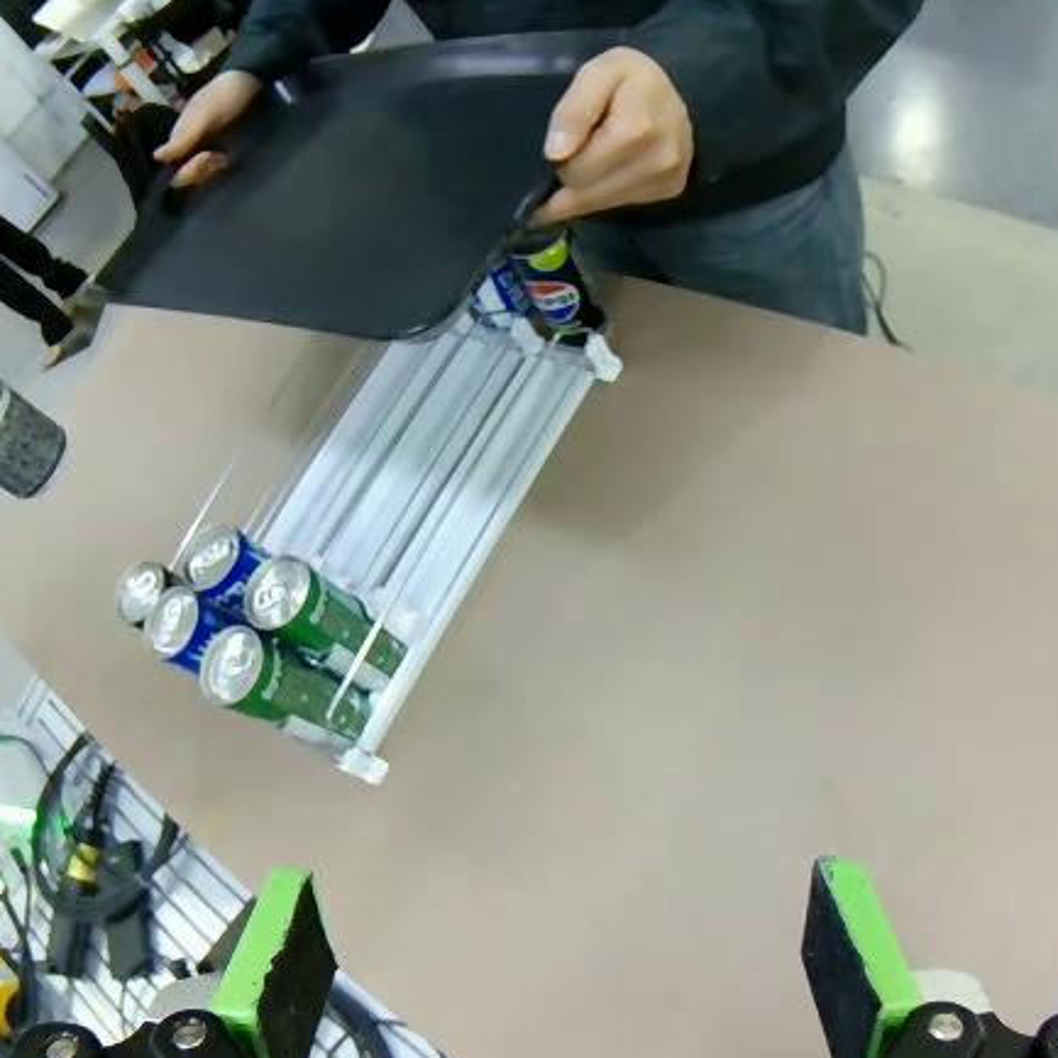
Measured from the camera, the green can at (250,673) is 20.8 inches away.
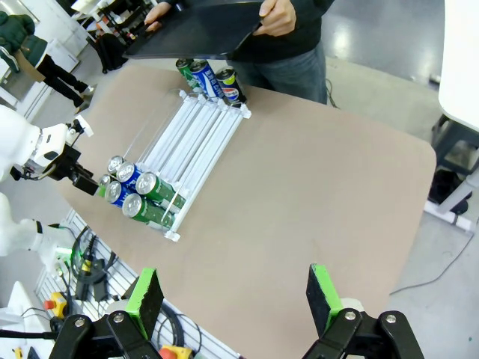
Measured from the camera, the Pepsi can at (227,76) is 24.7 inches away.
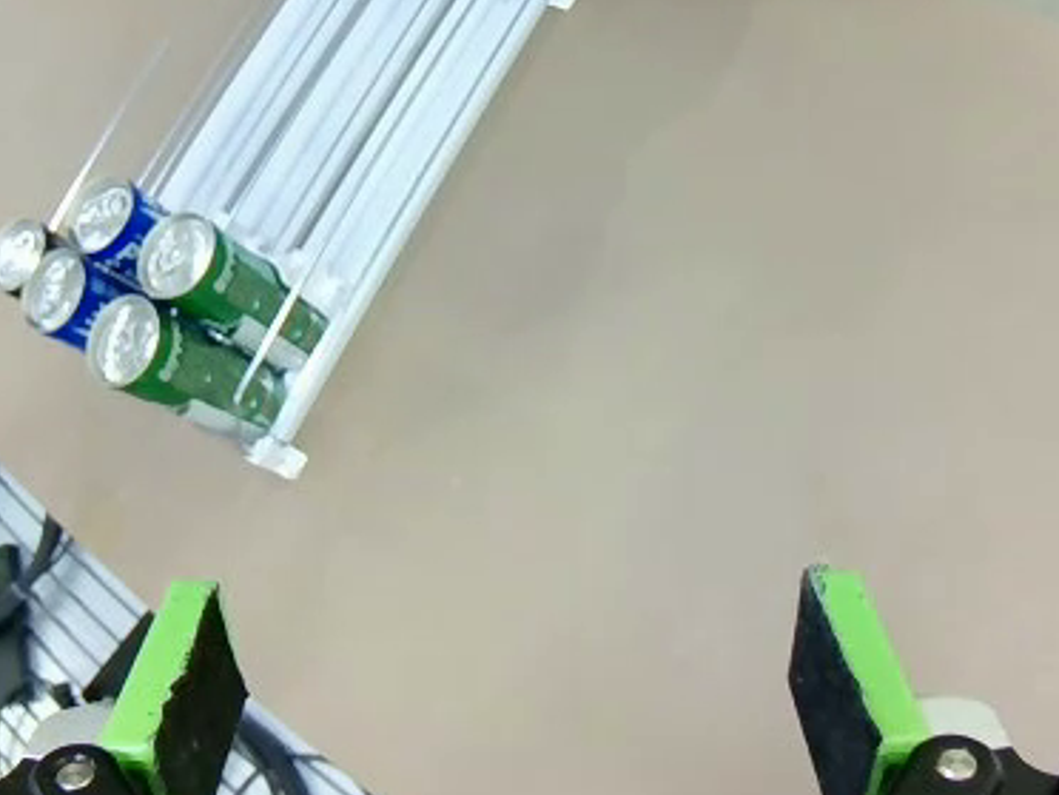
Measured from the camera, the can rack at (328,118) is 28.4 inches away.
